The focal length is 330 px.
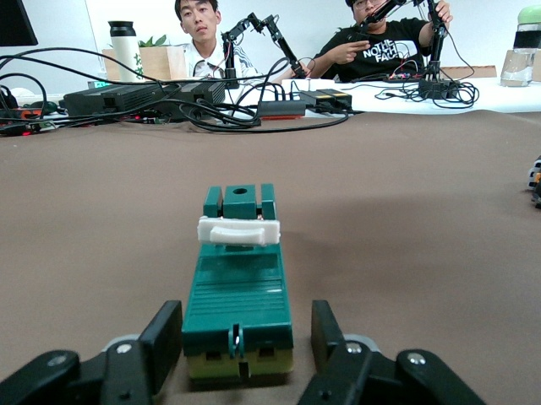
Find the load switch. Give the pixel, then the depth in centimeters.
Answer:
(240,295), 14.0 centimeters

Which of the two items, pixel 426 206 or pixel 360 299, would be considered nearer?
pixel 360 299

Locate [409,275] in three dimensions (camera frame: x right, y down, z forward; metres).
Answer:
(0.081, 0.041, 0.193)

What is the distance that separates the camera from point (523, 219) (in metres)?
0.25

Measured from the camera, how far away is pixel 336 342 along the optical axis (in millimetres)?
119

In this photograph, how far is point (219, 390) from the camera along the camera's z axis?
13.2 cm

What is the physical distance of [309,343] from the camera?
5.96 inches

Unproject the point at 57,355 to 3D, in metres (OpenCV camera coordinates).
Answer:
(-0.070, 0.048, 0.105)

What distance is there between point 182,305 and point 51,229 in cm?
15.6

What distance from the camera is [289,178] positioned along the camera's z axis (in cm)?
34.2

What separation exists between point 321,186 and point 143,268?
18.1 cm

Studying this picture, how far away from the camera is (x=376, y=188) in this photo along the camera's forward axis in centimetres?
31.0

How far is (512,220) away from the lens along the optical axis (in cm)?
24.5

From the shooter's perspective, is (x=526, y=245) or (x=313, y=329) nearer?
(x=313, y=329)

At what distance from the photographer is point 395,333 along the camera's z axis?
154 mm

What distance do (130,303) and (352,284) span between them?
12.5 cm

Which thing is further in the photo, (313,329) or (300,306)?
(300,306)

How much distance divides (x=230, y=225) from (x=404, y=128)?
45.2 centimetres
